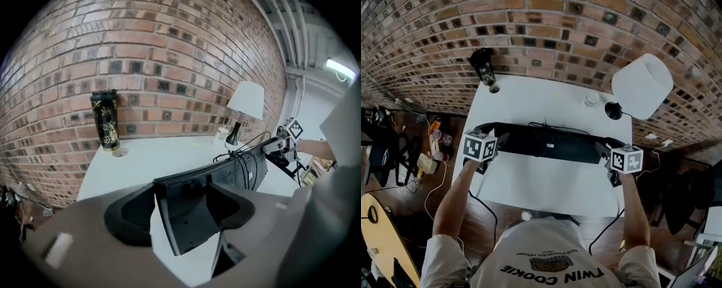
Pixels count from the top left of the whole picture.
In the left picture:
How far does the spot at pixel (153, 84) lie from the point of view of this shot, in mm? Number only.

283

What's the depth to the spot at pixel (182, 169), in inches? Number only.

9.7

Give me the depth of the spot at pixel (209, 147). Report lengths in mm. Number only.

399

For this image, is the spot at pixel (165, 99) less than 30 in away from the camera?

yes

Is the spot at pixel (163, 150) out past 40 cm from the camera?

no

